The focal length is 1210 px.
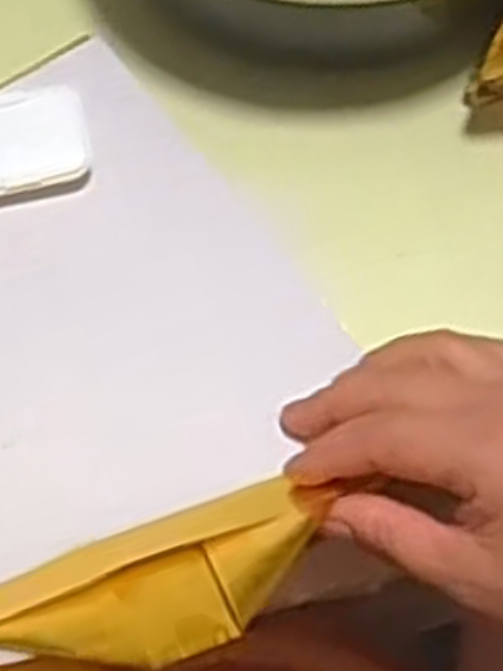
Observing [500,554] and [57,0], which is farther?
[57,0]

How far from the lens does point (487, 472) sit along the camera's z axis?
0.394m

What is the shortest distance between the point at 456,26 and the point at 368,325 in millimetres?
143

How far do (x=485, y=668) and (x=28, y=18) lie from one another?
353 mm

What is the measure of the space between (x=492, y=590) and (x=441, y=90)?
0.235 m

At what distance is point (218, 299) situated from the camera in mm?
501

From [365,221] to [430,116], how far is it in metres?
0.057

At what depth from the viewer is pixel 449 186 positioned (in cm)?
53.4

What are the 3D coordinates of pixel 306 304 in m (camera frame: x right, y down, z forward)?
(0.022, -0.013, 0.494)

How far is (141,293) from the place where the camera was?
19.92 inches

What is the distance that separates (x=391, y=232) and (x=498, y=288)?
0.055 m

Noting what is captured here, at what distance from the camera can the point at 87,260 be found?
509mm

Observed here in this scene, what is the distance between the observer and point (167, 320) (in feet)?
1.650

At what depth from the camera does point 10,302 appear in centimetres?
50.3

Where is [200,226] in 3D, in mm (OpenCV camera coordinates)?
(-22, -46, 507)

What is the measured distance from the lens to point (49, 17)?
22.27 inches

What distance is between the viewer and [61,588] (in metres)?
0.421

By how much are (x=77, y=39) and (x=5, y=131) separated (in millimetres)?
67

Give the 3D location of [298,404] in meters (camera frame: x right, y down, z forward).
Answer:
(0.017, 0.025, 0.459)
